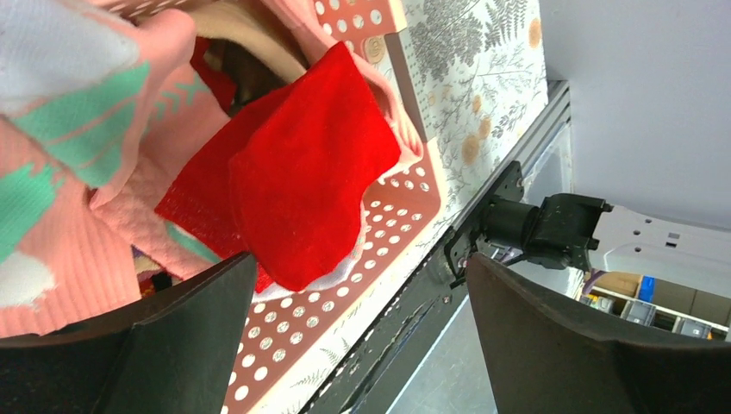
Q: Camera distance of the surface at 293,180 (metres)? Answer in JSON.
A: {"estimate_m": 0.166}
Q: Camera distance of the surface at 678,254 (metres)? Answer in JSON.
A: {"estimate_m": 0.360}
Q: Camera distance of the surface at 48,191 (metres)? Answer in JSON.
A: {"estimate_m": 0.141}
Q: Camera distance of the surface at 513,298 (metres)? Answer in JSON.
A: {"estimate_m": 0.102}
